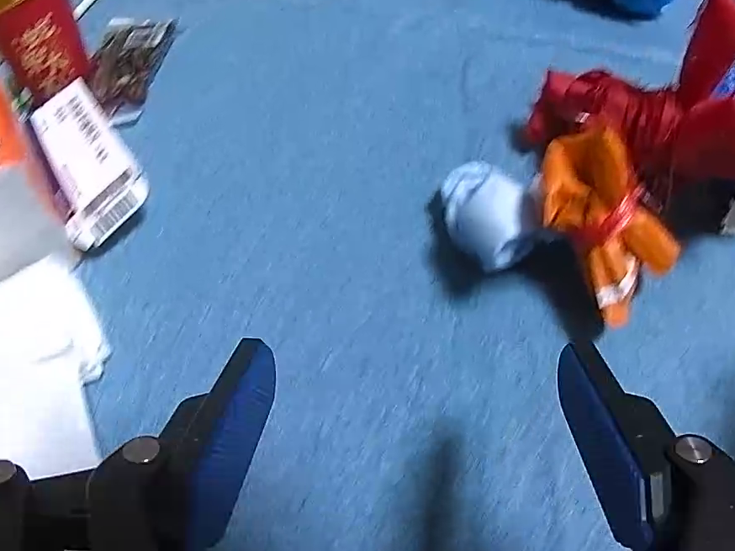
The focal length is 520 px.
Query: Taking the top-left corner as the origin, which would have the minimum y pixel coordinate, the red cup or the pale blue wad?
Result: the red cup
Query: If someone looks at a mirrored copy of this photo, which side, right or left, should they search for the orange bag near (608, 202)?
Result: left
Query: If a cloth were dragged sideways across the view toward the right, which would be the final one it met, the red cup or the pale blue wad?
Result: the pale blue wad
Query: Does a push to the right in the image carry the barcoded packet near (91, 160) away from or toward the pale blue wad?
Result: toward
Query: If this photo were rotated 180 degrees, which side would the red cup be on, right or left?
Result: right
